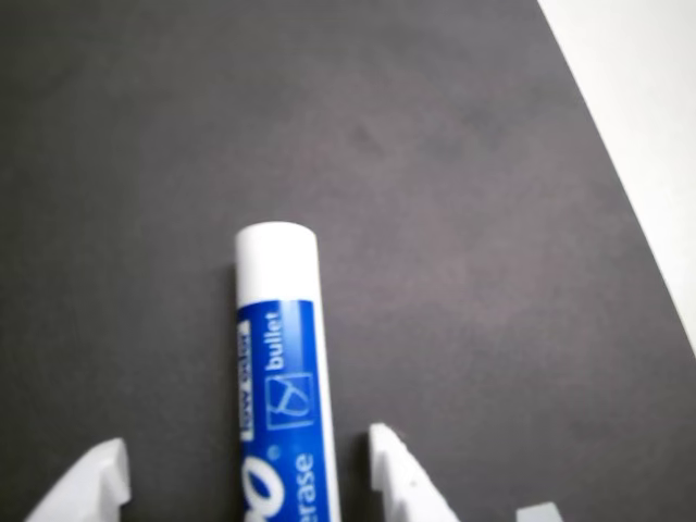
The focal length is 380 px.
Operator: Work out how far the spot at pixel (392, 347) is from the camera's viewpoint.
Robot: approx. 8.3 centimetres
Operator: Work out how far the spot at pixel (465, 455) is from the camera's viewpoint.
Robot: approx. 7.9 centimetres
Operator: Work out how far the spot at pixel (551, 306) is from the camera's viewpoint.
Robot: approx. 9.0 centimetres
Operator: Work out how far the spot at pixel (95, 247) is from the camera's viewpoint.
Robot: approx. 8.2 centimetres
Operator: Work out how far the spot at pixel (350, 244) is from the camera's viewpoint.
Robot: approx. 8.9 centimetres
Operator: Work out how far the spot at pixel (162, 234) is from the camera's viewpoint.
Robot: approx. 8.5 centimetres
